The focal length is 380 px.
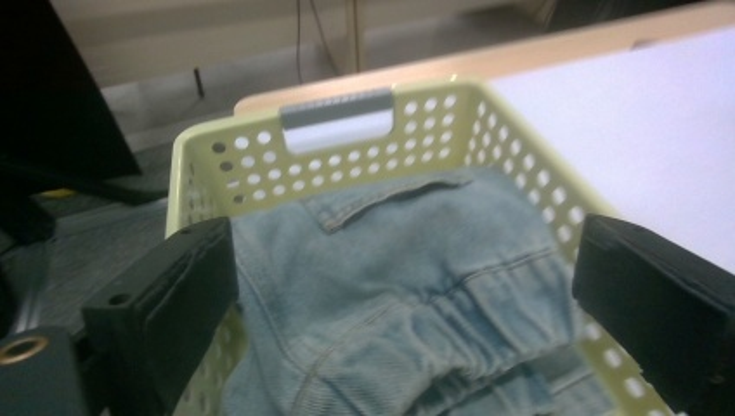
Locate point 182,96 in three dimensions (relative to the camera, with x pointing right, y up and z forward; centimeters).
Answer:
(-79.4, 48.0, 160.5)

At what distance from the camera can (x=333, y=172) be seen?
0.288 m

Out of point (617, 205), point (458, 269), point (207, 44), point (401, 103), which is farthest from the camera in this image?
point (207, 44)

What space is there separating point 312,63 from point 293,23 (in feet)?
0.704

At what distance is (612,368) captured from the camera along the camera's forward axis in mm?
185

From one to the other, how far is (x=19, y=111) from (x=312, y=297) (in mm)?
1216

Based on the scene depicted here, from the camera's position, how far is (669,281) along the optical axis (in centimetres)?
6.8

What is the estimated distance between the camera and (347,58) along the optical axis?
1533mm

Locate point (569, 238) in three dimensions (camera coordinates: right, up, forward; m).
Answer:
(0.111, -0.017, 0.206)

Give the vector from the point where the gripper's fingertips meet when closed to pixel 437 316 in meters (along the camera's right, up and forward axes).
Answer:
(0.023, -0.044, 0.064)

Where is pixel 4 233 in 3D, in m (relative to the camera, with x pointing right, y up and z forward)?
(-1.103, -0.076, 1.134)

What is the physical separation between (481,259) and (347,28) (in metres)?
1.440

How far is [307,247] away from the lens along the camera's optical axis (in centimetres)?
20.0

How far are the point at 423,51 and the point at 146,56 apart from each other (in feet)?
3.787

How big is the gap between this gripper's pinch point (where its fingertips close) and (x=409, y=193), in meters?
0.108

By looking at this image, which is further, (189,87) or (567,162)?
(189,87)

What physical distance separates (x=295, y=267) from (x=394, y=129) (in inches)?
5.23

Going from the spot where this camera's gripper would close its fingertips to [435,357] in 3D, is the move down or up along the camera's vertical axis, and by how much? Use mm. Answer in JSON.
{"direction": "down", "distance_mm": 53}

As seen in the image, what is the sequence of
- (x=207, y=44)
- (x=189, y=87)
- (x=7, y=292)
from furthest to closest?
(x=189, y=87) > (x=207, y=44) > (x=7, y=292)

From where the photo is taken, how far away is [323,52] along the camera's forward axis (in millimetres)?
1472

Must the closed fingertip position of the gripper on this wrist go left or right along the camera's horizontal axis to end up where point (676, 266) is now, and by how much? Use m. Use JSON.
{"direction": "right", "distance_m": 0.048}

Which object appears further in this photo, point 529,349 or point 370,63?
point 370,63

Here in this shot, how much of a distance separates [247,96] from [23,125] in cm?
76.1

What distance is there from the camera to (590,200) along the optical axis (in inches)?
7.38

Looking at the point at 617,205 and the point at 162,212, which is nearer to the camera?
the point at 617,205

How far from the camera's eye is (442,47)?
1.788 meters

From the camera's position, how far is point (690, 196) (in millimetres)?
297
